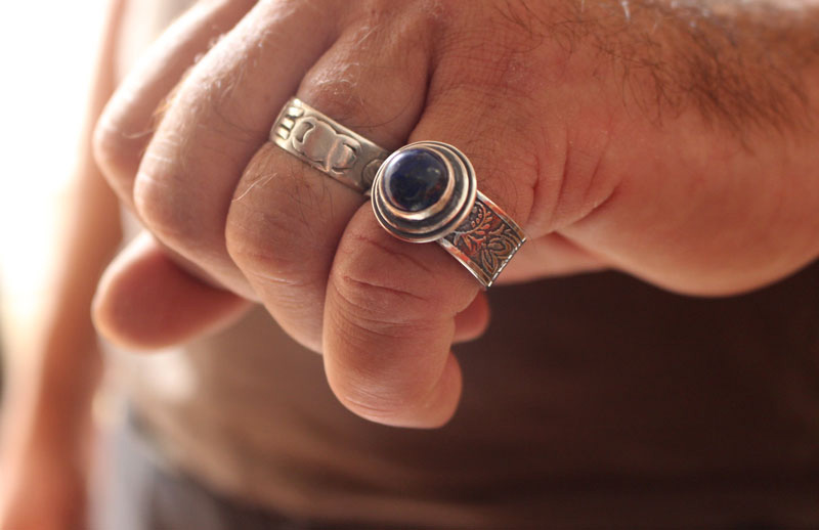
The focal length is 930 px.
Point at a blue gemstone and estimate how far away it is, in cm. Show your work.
Position in the image: (415, 179)
Edges: (389, 200), (441, 160)
Size in pixels = sqrt((441 - 389)**2 + (200 - 160)**2) = 66 px
Real size ~ 1.0 cm
Depth = focal length * real size / size in pixels = 930 * 1.0 / 66 = 14.1 cm
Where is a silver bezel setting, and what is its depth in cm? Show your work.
Position in the image: (435, 212)
Edges: (384, 228), (472, 168)
Size in pixels = sqrt((472 - 384)**2 + (228 - 168)**2) = 107 px
Real size ~ 1.7 cm
Depth = focal length * real size / size in pixels = 930 * 1.7 / 107 = 14.8 cm
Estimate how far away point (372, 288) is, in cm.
14.8
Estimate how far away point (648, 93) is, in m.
0.168
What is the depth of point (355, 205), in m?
0.153
